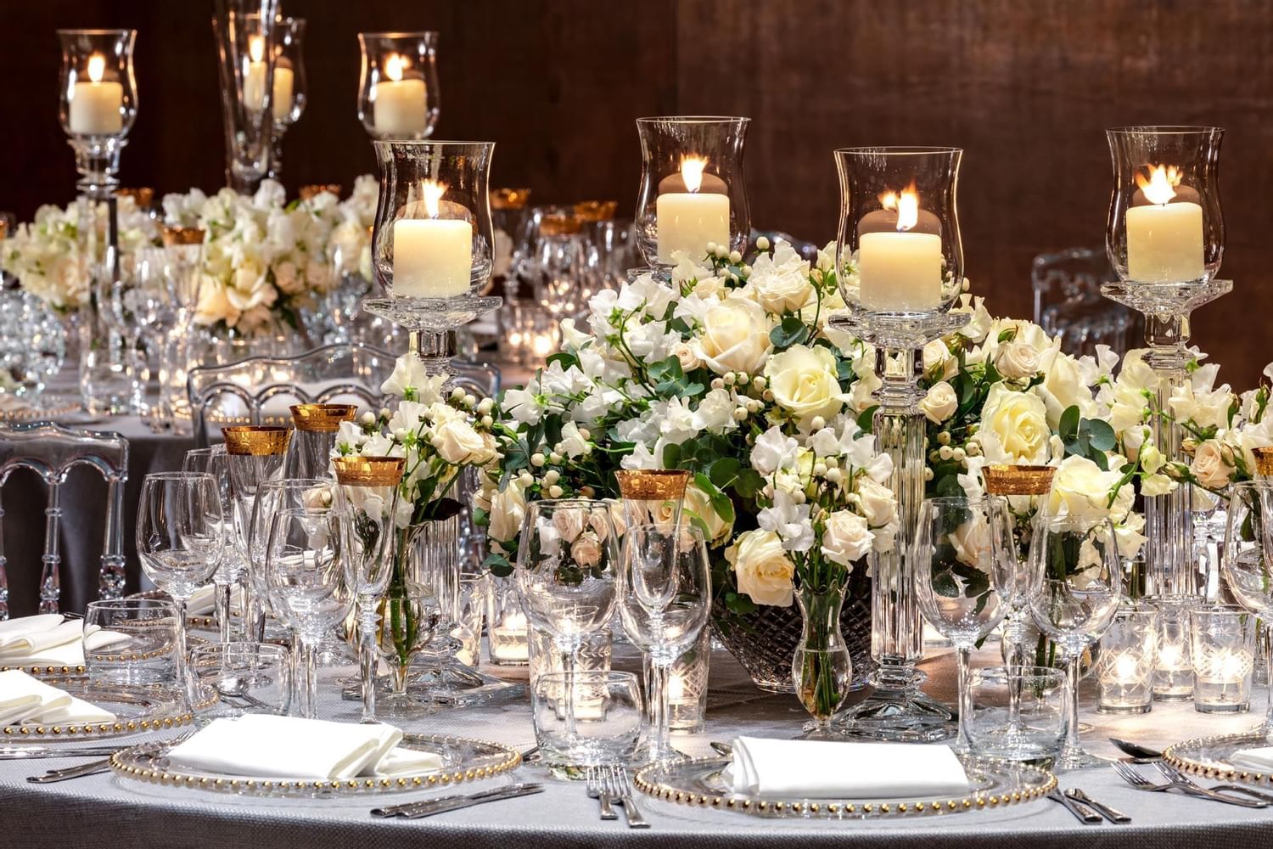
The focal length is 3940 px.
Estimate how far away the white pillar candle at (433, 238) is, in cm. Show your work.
Edges: (434, 180), (434, 297)
True span ≈ 11.3 cm
Span in the image = 297 - 180 = 117 px
Distance = focal length * true span / span in the image = 3940 * 11.3 / 117 = 380.5 cm
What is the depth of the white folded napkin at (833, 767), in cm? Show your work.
Edges: (727, 768), (967, 777)
True span ≈ 19.4 cm
Span in the image = sqrt((967 - 727)^2 + (777 - 768)^2) = 240 px
Distance = focal length * true span / span in the image = 3940 * 19.4 / 240 = 318.5 cm
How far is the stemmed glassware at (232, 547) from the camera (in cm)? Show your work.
Edges: (201, 449), (240, 638)
True span ≈ 17.8 cm
Span in the image = sqrt((240 - 201)^2 + (638 - 449)^2) = 193 px
Distance = focal length * true span / span in the image = 3940 * 17.8 / 193 = 363.4 cm
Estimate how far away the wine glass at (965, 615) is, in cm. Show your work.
Edges: (964, 496), (964, 750)
True span ≈ 21.2 cm
Span in the image = 750 - 496 = 254 px
Distance = focal length * true span / span in the image = 3940 * 21.2 / 254 = 328.9 cm
